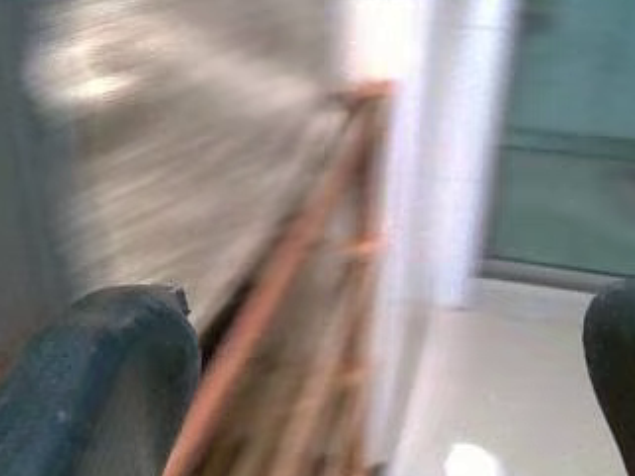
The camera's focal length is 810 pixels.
Check the photo: how much farther is the point at (327,151) than the point at (103,20)?
Options: 682 mm | 1187 mm | 392 mm | 2067 mm
Answer: 392 mm
Give me the difference in range between the point at (368,445) and the point at (14,60), the first being farther.
Options: 382 mm | 187 mm | 782 mm
Answer: 782 mm
Can you tell me which is farther away, the point at (382,95) or the point at (212,6)?
Options: the point at (382,95) | the point at (212,6)
Answer: the point at (382,95)
Between the point at (64,230) and the point at (327,151), how far is it?
Options: 383 mm | 798 mm | 183 mm
Answer: 383 mm
please estimate depth for the point at (64,230)
Options: 338 mm | 65 mm | 112 mm | 195 mm
Answer: 338 mm
